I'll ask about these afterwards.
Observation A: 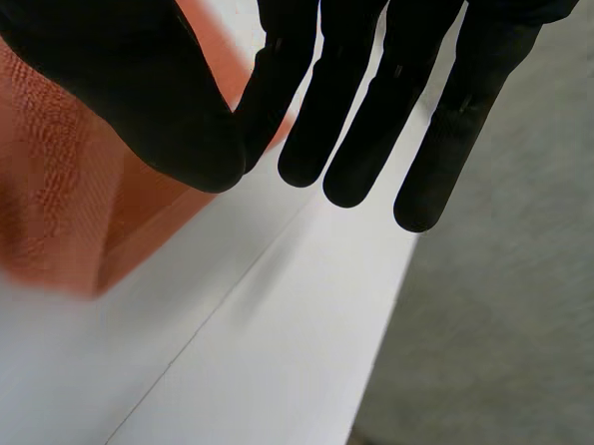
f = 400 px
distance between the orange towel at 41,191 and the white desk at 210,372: 118 millimetres
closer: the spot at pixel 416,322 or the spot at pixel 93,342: The spot at pixel 93,342
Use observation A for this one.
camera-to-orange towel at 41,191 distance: 171 millimetres
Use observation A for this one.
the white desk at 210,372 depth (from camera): 203 millimetres
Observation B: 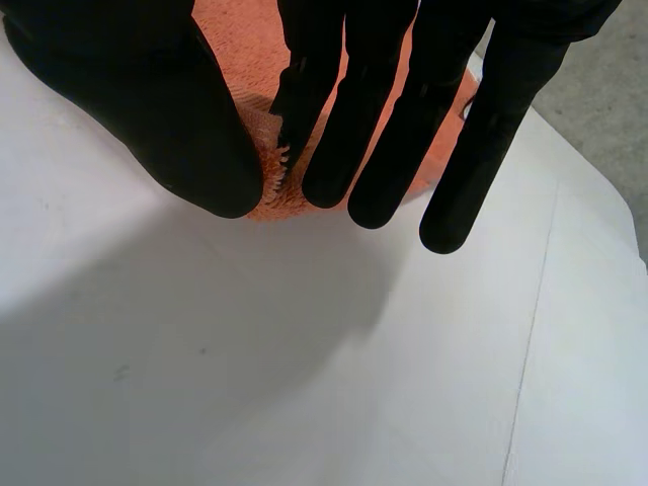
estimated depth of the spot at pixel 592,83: 509 millimetres
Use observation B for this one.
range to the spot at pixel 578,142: 548 millimetres
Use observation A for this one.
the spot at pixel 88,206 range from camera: 183 millimetres
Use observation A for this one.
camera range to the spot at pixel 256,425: 213 millimetres
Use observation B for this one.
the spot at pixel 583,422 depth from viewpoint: 207 millimetres
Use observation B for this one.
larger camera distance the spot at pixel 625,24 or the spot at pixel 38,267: The spot at pixel 625,24
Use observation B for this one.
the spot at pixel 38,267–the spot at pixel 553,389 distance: 235 millimetres
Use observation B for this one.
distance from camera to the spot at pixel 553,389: 208 millimetres
